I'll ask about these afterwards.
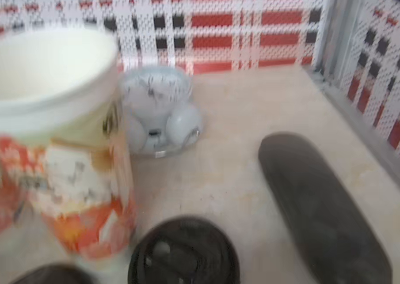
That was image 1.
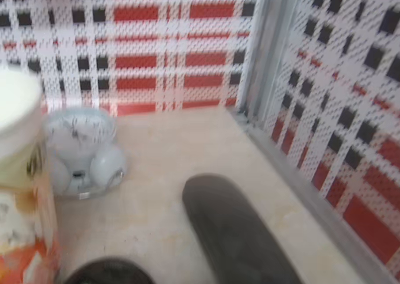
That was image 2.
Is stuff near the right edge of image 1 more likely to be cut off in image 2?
No

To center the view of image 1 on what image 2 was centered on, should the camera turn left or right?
Right

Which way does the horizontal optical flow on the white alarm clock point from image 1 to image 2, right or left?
Left

